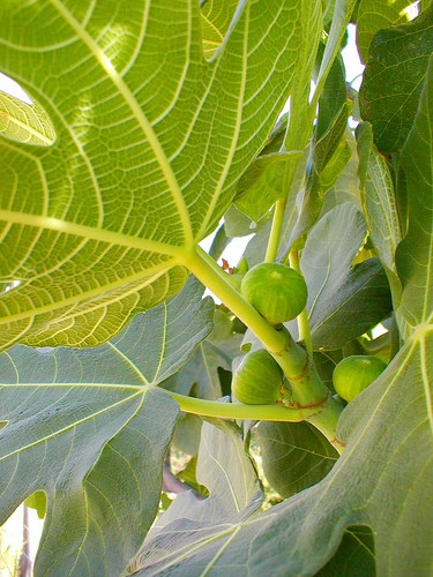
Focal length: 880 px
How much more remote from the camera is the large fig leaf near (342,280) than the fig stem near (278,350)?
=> 0.086 m
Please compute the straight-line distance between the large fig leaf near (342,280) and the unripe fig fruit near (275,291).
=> 0.109 m
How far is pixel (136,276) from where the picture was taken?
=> 0.390 m
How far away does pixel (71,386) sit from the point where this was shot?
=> 0.511 m
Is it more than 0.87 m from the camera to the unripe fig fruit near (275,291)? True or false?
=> false
